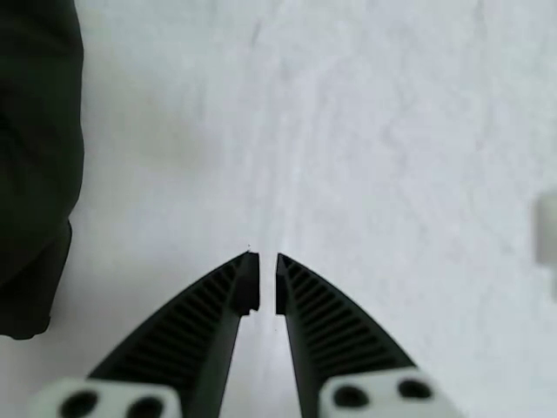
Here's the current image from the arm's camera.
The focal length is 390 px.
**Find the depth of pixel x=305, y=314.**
10.1 centimetres from the camera.

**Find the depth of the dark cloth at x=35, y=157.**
15.6 centimetres from the camera.

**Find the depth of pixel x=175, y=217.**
17.1 centimetres from the camera.

